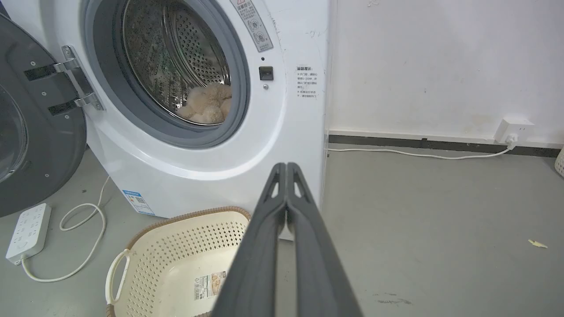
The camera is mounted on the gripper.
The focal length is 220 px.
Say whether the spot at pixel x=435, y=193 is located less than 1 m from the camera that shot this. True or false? True
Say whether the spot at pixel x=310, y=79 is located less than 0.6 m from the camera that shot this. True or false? True
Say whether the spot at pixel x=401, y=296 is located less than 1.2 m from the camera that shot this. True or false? True
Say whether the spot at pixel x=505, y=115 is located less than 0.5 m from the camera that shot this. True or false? False
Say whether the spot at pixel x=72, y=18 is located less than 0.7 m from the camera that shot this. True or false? True
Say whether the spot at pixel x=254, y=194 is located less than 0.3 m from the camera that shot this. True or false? False
